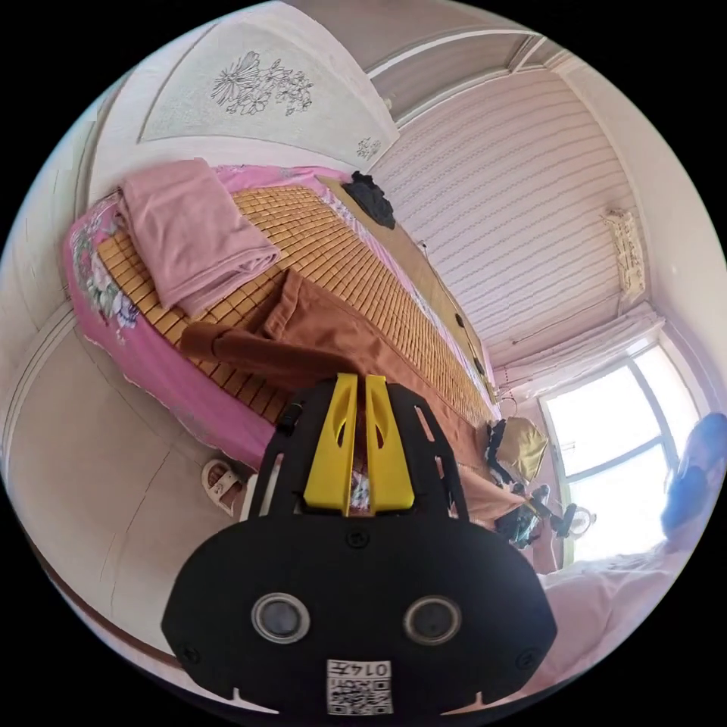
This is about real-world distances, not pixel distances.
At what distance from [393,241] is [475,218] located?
106.6cm

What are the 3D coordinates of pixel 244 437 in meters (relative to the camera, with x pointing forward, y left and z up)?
(0.321, 0.210, -0.114)

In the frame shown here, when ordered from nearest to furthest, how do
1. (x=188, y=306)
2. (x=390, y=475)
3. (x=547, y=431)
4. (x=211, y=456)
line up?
(x=390, y=475), (x=188, y=306), (x=211, y=456), (x=547, y=431)

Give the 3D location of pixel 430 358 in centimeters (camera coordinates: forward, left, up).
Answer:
(97.7, -30.0, 5.8)

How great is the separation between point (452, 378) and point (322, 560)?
46.30 inches

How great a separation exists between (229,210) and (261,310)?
26.7 centimetres

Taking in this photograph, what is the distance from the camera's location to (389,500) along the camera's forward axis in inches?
2.39

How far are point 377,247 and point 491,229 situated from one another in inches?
59.27

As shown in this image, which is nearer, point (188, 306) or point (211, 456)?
point (188, 306)

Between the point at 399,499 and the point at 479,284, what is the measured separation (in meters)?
2.56

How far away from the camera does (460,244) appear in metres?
1.85

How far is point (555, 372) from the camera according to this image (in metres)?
2.04

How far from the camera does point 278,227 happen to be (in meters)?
0.53

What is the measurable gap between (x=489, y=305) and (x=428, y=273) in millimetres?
1019

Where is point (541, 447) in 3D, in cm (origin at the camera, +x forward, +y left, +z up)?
(98.2, -105.6, -46.5)

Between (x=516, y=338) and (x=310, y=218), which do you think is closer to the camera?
(x=310, y=218)

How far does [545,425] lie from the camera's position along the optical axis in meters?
1.94

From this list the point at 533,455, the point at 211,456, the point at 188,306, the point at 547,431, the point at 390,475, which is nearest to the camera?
the point at 390,475

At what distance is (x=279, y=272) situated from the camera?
0.48 meters

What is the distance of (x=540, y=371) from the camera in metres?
2.20

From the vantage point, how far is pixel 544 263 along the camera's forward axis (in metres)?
1.63

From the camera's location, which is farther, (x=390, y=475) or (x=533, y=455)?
(x=533, y=455)

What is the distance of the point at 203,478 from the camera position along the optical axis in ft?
1.91
